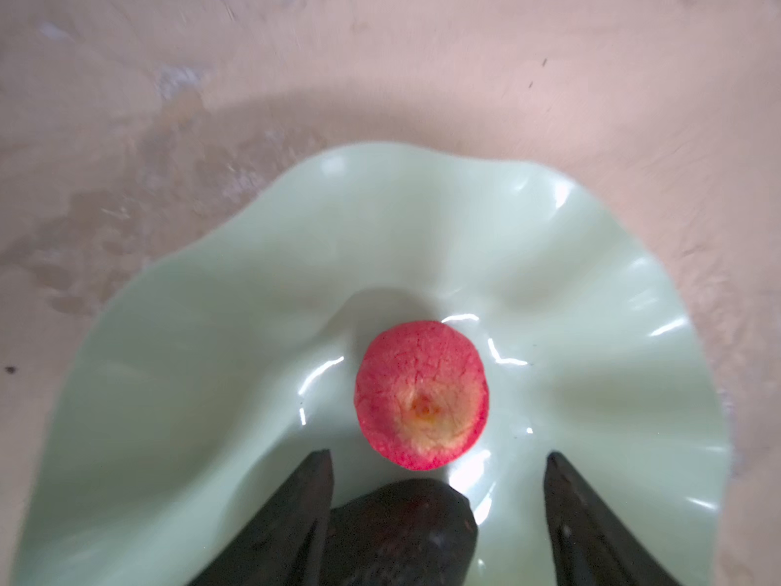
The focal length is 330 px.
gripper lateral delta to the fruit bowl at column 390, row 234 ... left 1.6 centimeters
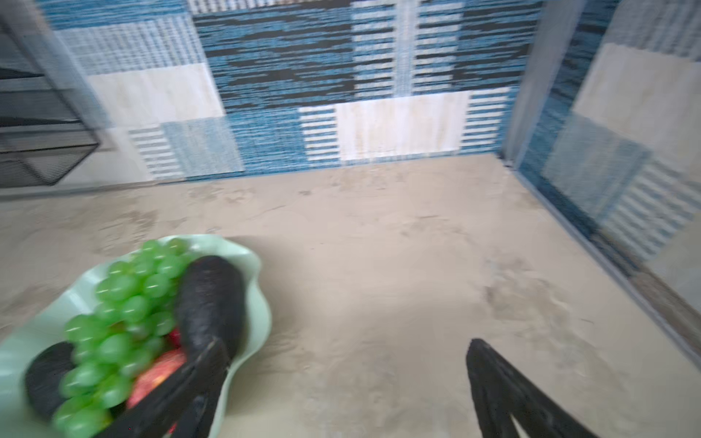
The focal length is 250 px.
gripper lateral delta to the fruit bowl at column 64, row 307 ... left 28.4 centimeters
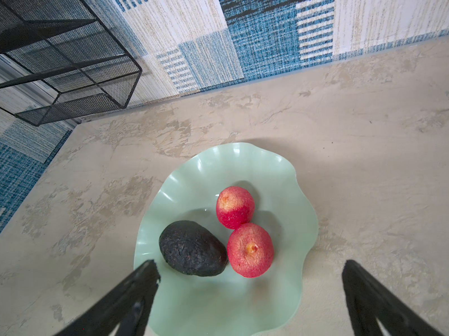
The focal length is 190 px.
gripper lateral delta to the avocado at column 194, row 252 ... left 6.4 centimeters
